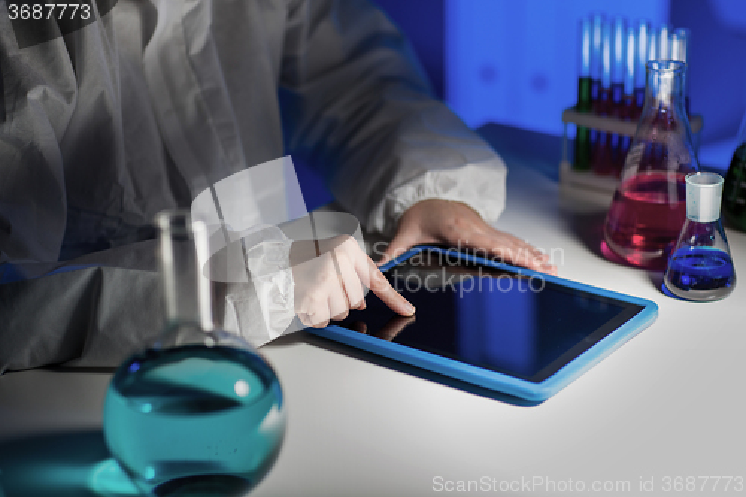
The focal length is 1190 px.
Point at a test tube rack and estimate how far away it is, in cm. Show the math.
Pixel: (607, 127)
Opposite edges: (560, 164), (700, 115)
Size in pixels = sqrt((700 - 560)^2 + (164 - 115)^2) = 148 px
Physical size: about 15.7 cm
Depth = focal length * physical size / size in pixels = 1190 * 15.7 / 148 = 126.2 cm
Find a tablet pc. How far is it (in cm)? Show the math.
Pixel: (494, 321)
Opposite edges: (309, 330), (652, 321)
Size in pixels = sqrt((652 - 309)^2 + (330 - 321)^2) = 343 px
Physical size: about 27.8 cm
Depth = focal length * physical size / size in pixels = 1190 * 27.8 / 343 = 96.4 cm
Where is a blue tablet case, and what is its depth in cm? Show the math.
Pixel: (491, 375)
Opposite edges: (309, 330), (652, 321)
Size in pixels = sqrt((652 - 309)^2 + (330 - 321)^2) = 343 px
Physical size: about 26.2 cm
Depth = focal length * physical size / size in pixels = 1190 * 26.2 / 343 = 90.9 cm
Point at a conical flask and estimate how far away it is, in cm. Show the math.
Pixel: (654, 173)
Opposite edges: (637, 266), (673, 61)
Size in pixels = sqrt((673 - 637)^2 + (266 - 61)^2) = 208 px
Physical size: about 18.5 cm
Depth = focal length * physical size / size in pixels = 1190 * 18.5 / 208 = 105.8 cm
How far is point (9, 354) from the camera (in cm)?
92.5
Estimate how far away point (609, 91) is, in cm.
122.6
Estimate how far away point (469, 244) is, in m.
1.11
